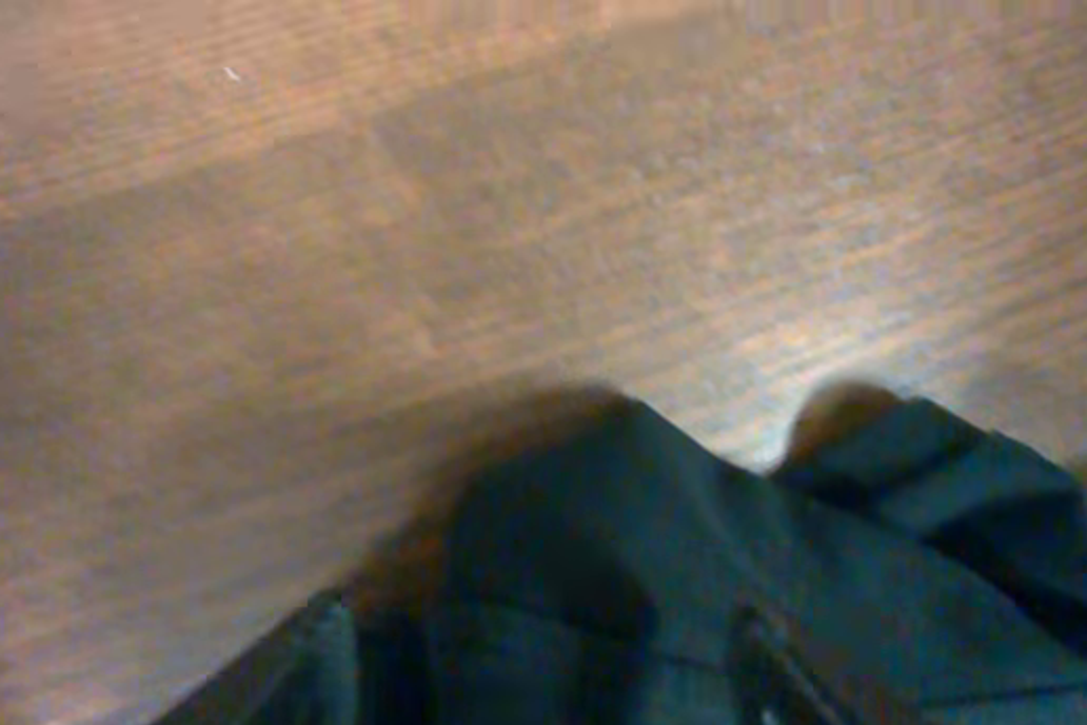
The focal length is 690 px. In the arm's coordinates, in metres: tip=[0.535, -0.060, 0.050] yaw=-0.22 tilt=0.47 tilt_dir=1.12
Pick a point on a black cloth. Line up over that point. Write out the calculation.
Black cloth: pixel (607, 546)
Spot straight below the gripper: (515, 547)
Error right in the image ≈ 0.018 m
Error up in the image ≈ 0.000 m
Image right, in the arm's axes = (cos(yaw), sin(yaw)) = (cos(-0.22), sin(-0.22)) = (0.976, -0.218)
Image up, in the arm's axes = (-sin(yaw), cos(yaw)) = (0.218, 0.976)
Move = error right × image right + error up × image up = 0.018 × (0.976, -0.218) + 0.000 × (0.218, 0.976) = (0.018, -0.004) m
New position = tip + move = (0.535, -0.060) + (0.018, -0.004) = (0.553, -0.064) m
Length of the move = √(0.018² + (-0.004)²) = 0.018 m
Lined up already (within 0.02 m)? 0.018 < 0.02, so yes
